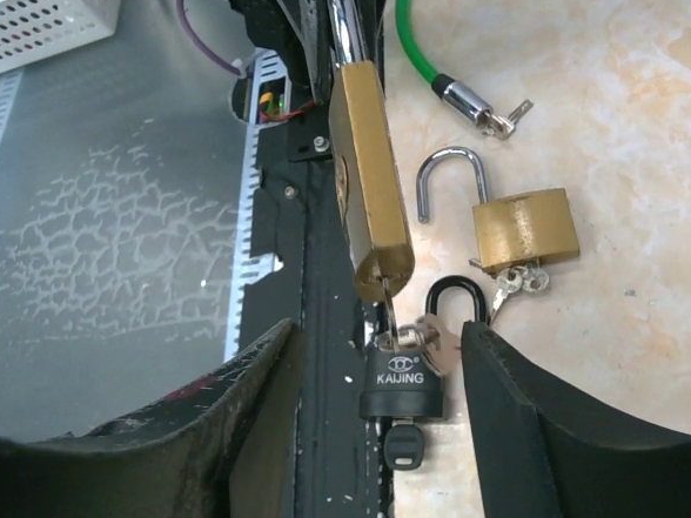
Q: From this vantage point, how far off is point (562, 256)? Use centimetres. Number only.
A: 32.9
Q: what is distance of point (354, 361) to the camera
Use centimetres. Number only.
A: 37.1
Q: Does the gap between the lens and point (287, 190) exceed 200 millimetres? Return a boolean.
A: True
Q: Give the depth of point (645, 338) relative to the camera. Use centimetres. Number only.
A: 30.0
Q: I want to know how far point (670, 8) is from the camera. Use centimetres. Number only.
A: 37.4
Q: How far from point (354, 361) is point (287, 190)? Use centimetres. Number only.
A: 16.1
